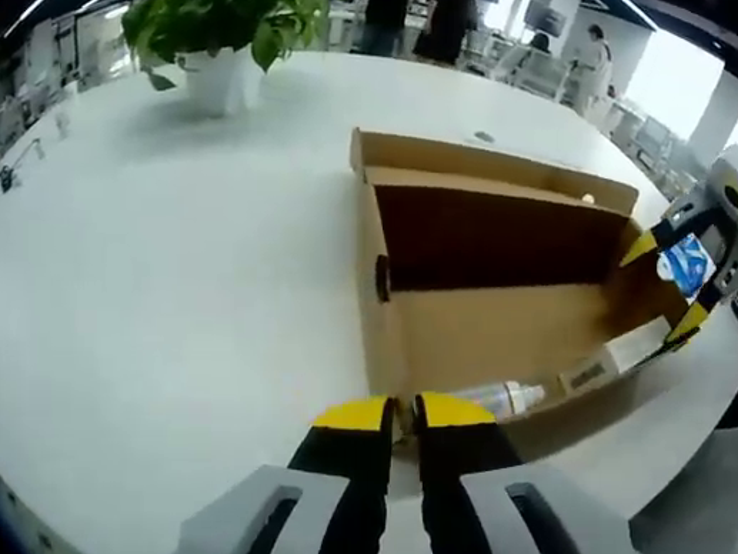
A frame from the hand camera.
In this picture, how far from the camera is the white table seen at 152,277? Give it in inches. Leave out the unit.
8.9
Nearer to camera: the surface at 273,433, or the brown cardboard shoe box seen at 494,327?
surface at 273,433
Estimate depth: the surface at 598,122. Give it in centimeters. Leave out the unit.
272.8
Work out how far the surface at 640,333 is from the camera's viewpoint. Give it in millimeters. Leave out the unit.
168
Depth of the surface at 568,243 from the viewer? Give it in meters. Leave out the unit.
0.250
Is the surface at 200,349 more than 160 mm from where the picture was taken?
yes
